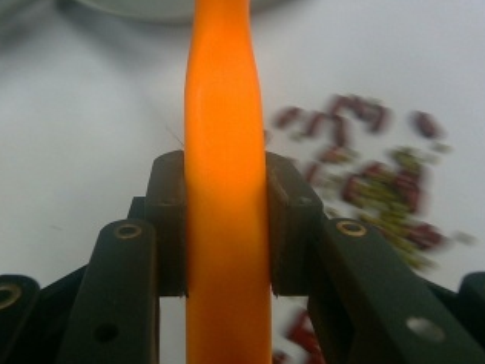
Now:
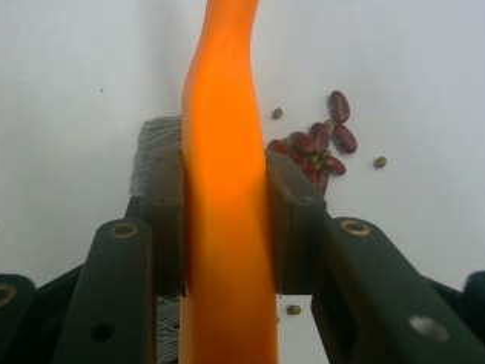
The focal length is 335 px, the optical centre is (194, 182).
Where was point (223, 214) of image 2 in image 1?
moved
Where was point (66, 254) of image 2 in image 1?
hidden
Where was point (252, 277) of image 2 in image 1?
moved
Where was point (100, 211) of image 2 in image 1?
hidden
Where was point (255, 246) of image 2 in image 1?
moved
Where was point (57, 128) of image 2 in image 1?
hidden
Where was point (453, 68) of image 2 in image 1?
out of view
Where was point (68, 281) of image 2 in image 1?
on the gripper
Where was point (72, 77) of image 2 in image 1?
hidden
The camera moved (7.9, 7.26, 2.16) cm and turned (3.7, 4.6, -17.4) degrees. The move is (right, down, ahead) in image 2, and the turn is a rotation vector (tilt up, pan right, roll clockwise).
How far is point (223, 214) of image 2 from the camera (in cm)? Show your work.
In image 1: it moved, so can't triangulate
Depth by eye ≈ 8.4 cm
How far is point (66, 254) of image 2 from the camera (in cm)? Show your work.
In image 1: hidden, so can't triangulate
Depth by eye ≈ 14.3 cm
